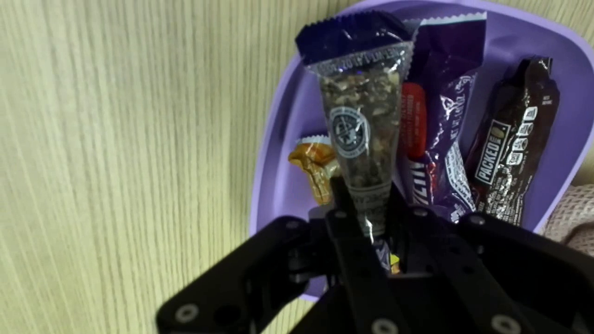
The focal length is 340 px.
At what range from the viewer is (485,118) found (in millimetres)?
193

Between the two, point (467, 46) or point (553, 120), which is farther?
point (553, 120)

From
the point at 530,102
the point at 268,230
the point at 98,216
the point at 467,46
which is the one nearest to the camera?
the point at 268,230

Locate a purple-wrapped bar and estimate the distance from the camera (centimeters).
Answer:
(446, 101), 15.4 centimeters

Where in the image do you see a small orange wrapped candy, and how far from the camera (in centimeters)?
(318, 169), 17.6 centimeters

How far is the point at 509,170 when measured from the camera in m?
0.188

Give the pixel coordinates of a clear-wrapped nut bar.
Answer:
(360, 121)

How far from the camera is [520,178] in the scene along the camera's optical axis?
0.192m

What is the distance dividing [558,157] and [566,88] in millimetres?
41

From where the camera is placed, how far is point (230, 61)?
0.552ft

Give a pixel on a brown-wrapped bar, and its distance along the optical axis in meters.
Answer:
(519,143), 0.180 meters

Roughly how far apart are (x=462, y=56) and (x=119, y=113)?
6.45 inches

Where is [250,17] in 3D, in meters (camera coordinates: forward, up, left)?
(0.160, 0.069, 0.023)

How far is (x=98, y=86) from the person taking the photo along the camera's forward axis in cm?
16.4

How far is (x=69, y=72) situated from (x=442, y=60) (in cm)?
17.1

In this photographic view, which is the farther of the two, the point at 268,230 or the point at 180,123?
the point at 180,123

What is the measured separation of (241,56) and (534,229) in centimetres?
20.8

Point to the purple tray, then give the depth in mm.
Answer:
(267, 153), 163 mm

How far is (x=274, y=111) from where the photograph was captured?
15.1 centimetres

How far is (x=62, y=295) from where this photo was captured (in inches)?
8.57

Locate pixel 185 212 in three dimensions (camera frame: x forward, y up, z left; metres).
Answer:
(0.204, -0.030, 0.069)

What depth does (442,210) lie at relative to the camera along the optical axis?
0.609 feet
